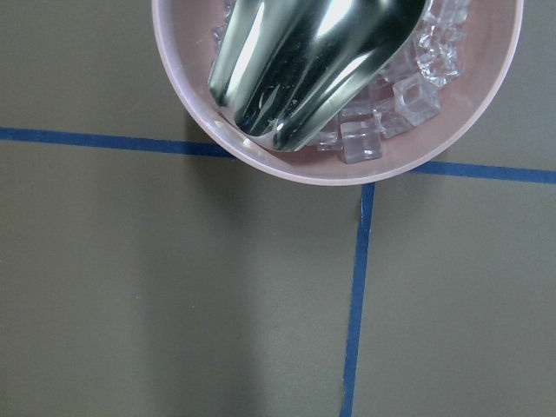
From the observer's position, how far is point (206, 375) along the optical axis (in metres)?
0.34

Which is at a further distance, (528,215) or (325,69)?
(528,215)

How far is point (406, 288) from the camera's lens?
0.33 meters

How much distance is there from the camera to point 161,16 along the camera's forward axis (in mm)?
222

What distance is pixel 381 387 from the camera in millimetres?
333

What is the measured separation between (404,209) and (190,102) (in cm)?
18.8

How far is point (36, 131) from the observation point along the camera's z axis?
324mm

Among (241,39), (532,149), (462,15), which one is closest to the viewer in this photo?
(241,39)

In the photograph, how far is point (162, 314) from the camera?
33.3 cm

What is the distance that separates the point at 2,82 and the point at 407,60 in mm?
313

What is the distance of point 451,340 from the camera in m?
0.33

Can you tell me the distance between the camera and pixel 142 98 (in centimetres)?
32.0

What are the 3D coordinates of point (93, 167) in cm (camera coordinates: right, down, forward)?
(-15.0, -3.2, 32.5)

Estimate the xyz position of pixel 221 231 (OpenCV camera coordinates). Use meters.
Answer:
(-0.047, 0.020, 0.327)

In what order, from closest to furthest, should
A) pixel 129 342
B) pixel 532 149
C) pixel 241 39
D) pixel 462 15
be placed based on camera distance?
pixel 241 39 < pixel 462 15 < pixel 532 149 < pixel 129 342

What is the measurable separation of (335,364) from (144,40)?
0.30m

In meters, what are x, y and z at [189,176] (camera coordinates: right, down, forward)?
(-0.072, -0.025, 0.324)

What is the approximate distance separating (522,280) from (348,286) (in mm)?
140

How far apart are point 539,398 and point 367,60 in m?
0.31

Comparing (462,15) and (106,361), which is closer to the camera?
(462,15)

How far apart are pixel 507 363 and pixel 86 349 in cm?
35.0

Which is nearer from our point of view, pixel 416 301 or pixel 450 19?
pixel 450 19

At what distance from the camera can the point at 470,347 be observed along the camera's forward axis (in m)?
0.33
